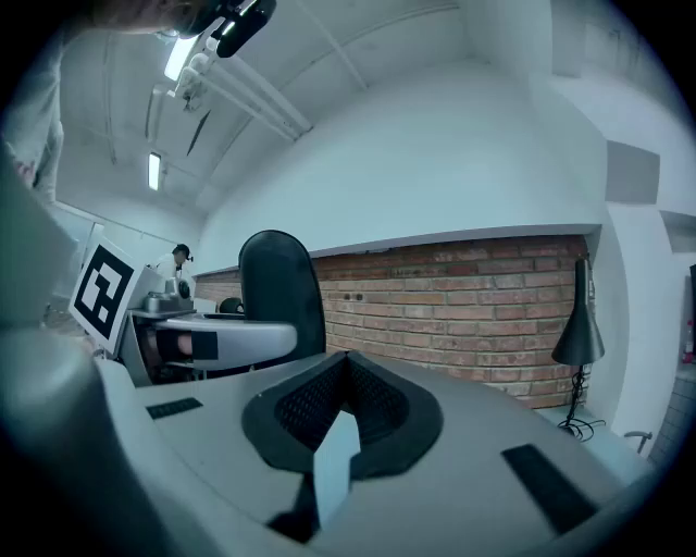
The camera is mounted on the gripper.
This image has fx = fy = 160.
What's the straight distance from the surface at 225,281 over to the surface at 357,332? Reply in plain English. As the crow flies, the surface at 225,281 to the surface at 357,332 is 2072 mm.
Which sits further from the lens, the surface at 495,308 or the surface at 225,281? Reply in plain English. Of the two, the surface at 225,281 and the surface at 495,308, the farther is the surface at 225,281.
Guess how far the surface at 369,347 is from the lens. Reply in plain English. The image puts the surface at 369,347 at a depth of 732 mm.
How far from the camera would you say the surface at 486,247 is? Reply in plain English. The surface at 486,247 appears at a camera distance of 545 mm.
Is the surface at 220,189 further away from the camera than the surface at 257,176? yes
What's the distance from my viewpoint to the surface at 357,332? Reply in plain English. Seen from the camera, the surface at 357,332 lies at a depth of 782 mm.
